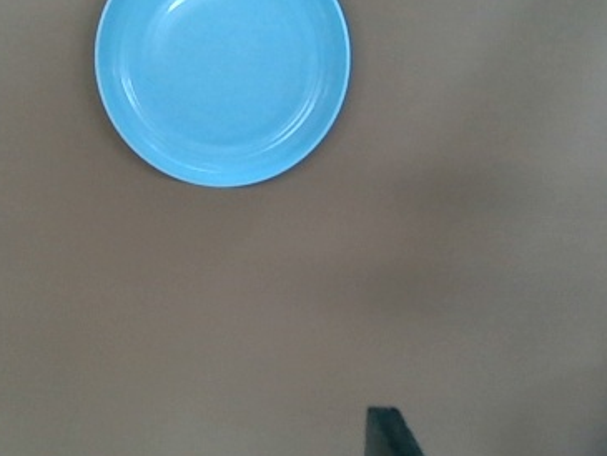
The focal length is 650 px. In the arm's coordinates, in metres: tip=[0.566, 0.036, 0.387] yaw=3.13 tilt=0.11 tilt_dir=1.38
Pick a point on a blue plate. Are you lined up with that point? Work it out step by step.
Blue plate: pixel (225, 59)
Where the gripper would land: (216, 156)
Gap right in the image ≈ 0.008 m
Gap up in the image ≈ 0.080 m
Image right, in the arm's axes = (cos(yaw), sin(yaw)) = (cos(3.13), sin(3.13)) = (-1.000, 0.012)
Image up, in the arm's axes = (-sin(yaw), cos(yaw)) = (-0.012, -1.000)
Move = gap right × image right + gap up × image up = 0.008 × (-1.000, 0.012) + 0.080 × (-0.012, -1.000) = (-0.009, -0.080) m
Goal = tip + move = (0.566, 0.036) + (-0.009, -0.080) = (0.557, -0.044) m
Length of the move = √((-0.009)² + (-0.080)²) = 0.081 m
Lined up (within 0.02 m)? 0.081 ≥ 0.02, so no
